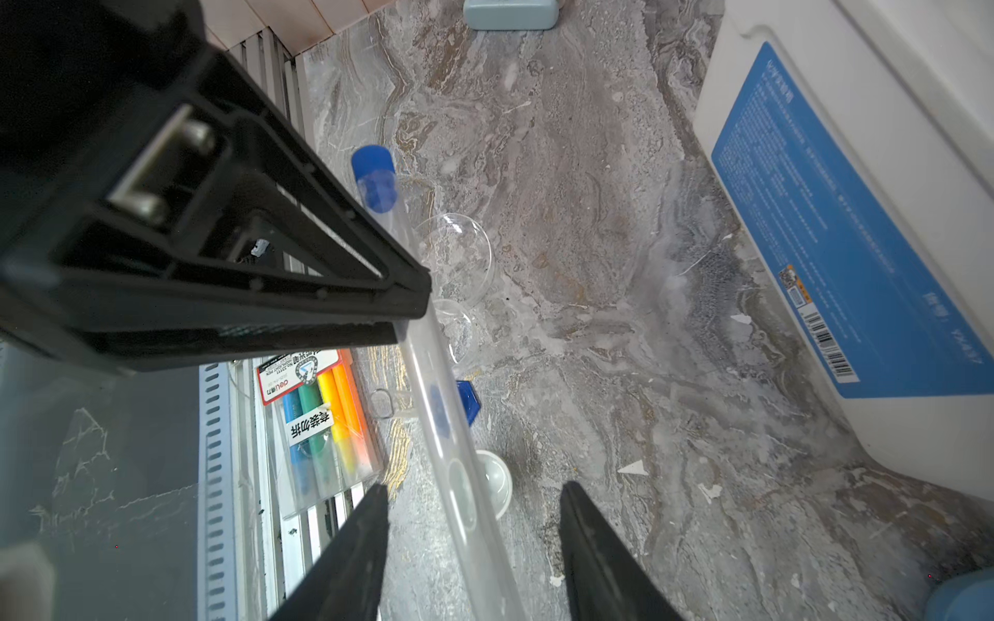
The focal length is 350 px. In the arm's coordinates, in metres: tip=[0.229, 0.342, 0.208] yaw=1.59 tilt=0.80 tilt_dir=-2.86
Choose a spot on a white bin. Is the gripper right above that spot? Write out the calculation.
White bin: pixel (844, 119)
Spot straight below the gripper: (471, 499)
Offset right in the image ~ 0.159 m
Offset up in the image ~ 0.140 m
Image right, in the arm's axes = (cos(yaw), sin(yaw)) = (cos(1.59), sin(1.59)) = (-0.019, 1.000)
Image up, in the arm's axes = (-sin(yaw), cos(yaw)) = (-1.000, -0.019)
Move = offset right * image right + offset up * image up = 0.159 * (-0.019, 1.000) + 0.140 * (-1.000, -0.019) = (-0.143, 0.156) m
Target = tip + move = (0.229, 0.342) + (-0.143, 0.156) = (0.086, 0.498) m
Length of the move = sqrt((-0.143)**2 + 0.156**2) = 0.212 m
Lined up (within 0.02 m)? 0.212 >= 0.02, so no
